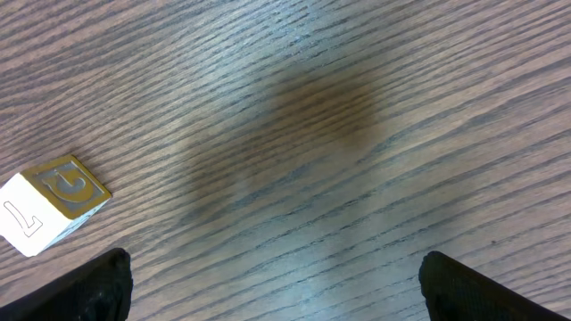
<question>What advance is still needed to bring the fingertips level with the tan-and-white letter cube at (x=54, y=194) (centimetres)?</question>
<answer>3.5</answer>
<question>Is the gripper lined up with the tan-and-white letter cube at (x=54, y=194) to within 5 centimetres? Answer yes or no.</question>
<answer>No</answer>
